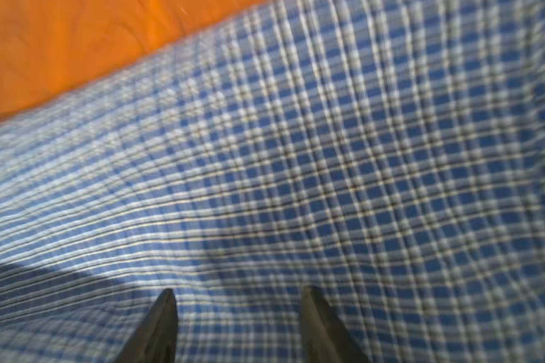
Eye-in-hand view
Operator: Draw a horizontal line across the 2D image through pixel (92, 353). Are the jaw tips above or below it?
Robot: above
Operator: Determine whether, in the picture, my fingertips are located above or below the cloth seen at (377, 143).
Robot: below
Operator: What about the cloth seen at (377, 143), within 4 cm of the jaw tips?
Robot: nope
